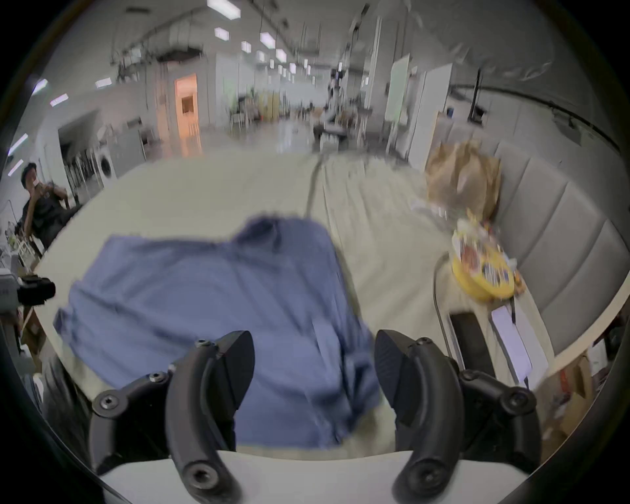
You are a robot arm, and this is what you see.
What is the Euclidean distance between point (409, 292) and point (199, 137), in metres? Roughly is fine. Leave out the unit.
6.61
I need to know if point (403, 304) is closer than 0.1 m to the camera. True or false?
False.
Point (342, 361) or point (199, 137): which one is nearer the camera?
point (342, 361)
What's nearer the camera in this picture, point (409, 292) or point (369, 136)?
point (409, 292)
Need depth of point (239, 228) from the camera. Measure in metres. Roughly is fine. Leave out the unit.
0.39
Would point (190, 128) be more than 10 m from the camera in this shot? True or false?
False.
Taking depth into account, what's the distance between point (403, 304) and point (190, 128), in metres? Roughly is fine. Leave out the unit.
7.97
